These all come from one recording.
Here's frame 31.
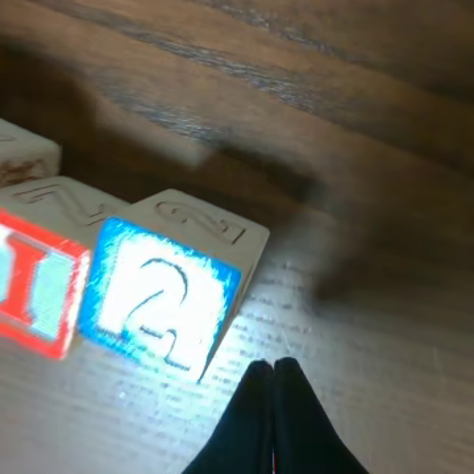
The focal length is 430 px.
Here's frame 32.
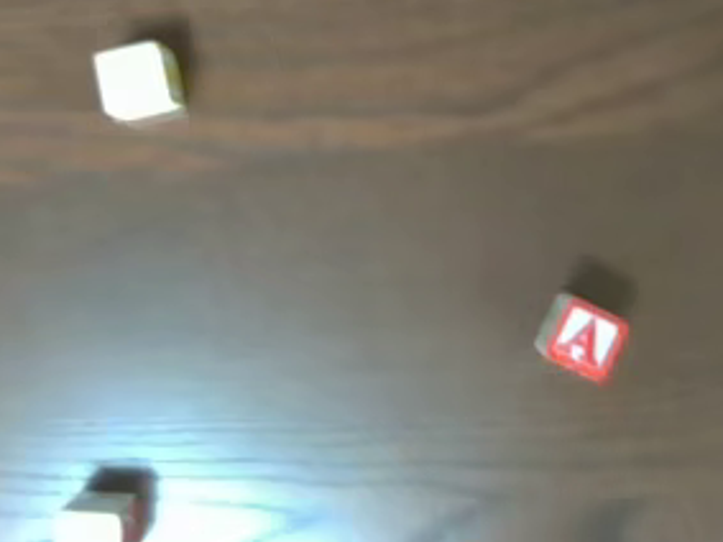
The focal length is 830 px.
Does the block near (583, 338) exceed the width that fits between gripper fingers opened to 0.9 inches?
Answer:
yep
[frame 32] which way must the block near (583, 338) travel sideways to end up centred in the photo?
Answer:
left
